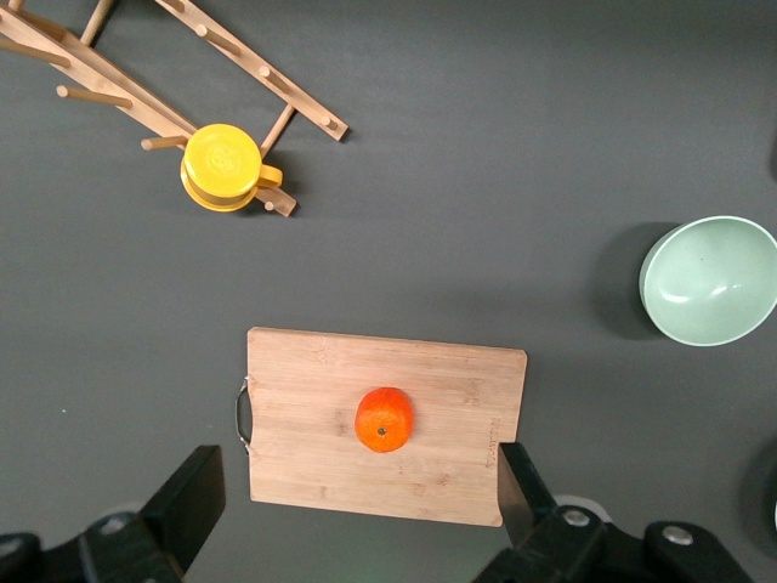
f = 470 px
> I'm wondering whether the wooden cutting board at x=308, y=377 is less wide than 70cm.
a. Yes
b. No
a
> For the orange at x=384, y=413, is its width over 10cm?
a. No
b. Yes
a
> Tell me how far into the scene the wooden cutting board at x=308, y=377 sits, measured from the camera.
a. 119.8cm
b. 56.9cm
b
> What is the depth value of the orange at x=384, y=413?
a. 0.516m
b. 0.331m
a
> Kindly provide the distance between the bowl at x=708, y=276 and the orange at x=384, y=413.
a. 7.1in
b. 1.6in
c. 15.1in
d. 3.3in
c
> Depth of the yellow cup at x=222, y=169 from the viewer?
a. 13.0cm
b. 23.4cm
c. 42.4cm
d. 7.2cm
c
